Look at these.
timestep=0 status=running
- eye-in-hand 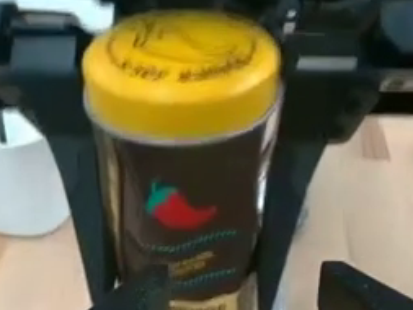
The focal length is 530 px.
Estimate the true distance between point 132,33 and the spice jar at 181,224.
About 50 mm
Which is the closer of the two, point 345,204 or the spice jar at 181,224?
The spice jar at 181,224
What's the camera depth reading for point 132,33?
About 135 mm
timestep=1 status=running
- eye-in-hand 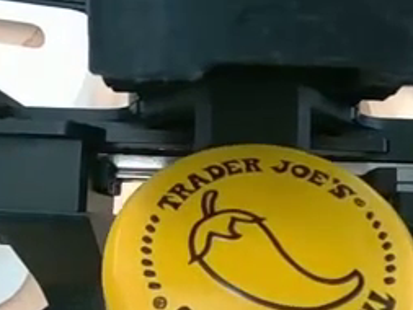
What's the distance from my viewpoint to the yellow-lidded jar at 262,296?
About 71 mm
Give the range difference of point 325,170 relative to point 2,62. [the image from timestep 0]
About 230 mm
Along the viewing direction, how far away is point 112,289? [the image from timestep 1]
About 73 mm
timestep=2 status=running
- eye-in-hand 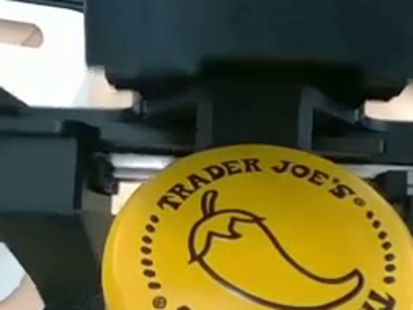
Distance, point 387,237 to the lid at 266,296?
About 22 mm
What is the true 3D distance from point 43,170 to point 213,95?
About 39 mm
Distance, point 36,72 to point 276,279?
About 340 mm
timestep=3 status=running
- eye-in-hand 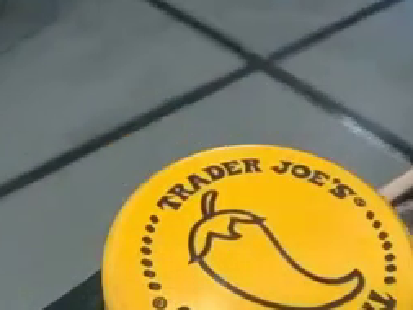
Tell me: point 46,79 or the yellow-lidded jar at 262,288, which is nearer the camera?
The yellow-lidded jar at 262,288
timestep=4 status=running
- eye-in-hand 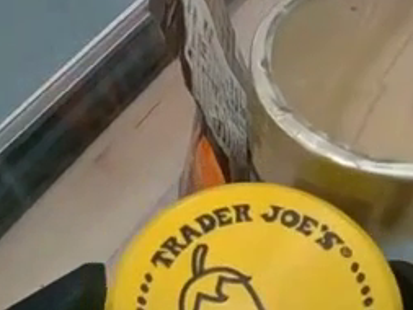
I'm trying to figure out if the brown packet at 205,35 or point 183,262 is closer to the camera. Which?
Point 183,262
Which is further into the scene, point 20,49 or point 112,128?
Point 20,49
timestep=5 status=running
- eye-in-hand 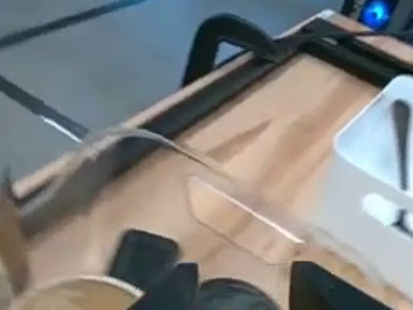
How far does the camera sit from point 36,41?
About 2309 mm
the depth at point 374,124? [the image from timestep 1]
About 129 mm
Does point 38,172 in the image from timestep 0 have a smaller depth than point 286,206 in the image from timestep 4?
No
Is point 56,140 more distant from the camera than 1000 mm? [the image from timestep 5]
Yes
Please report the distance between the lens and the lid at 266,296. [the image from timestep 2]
About 71 mm
